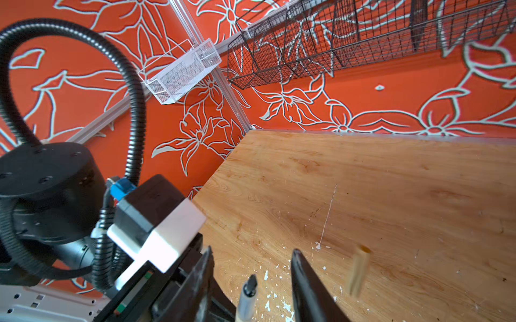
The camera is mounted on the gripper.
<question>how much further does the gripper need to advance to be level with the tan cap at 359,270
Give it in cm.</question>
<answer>15.8</answer>
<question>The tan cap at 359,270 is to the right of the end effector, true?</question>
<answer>Yes.</answer>
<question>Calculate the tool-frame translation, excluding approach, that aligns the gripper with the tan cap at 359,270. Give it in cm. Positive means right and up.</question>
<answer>21.3, -26.0</answer>
